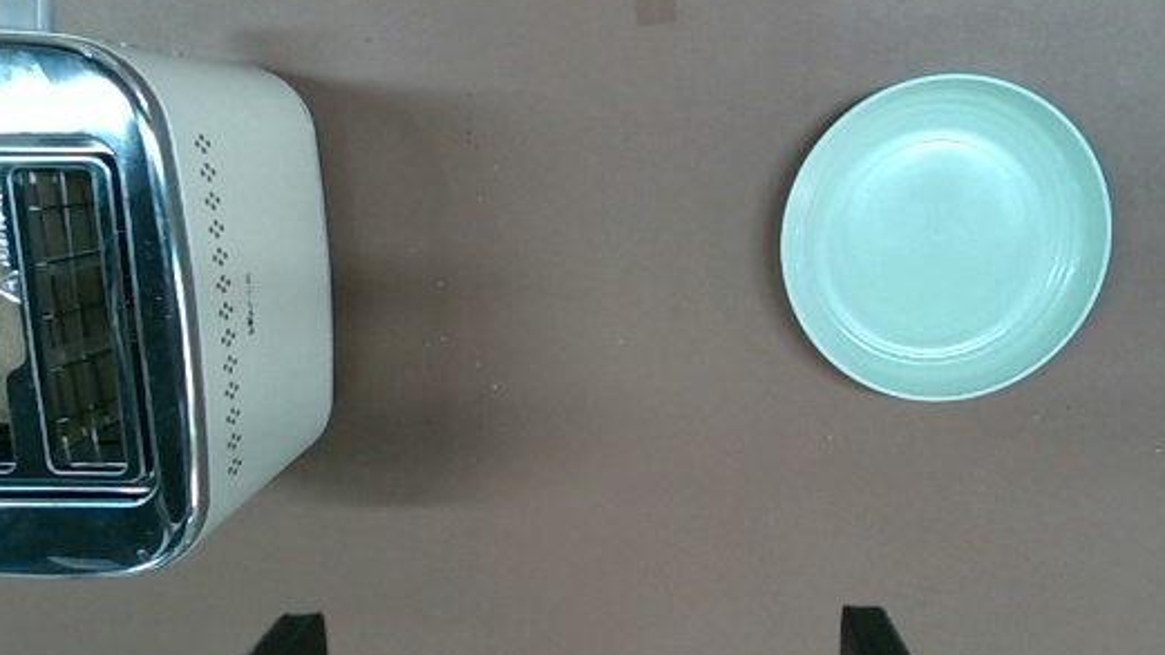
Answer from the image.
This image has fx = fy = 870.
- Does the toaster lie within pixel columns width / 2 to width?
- no
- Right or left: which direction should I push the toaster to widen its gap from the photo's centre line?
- left
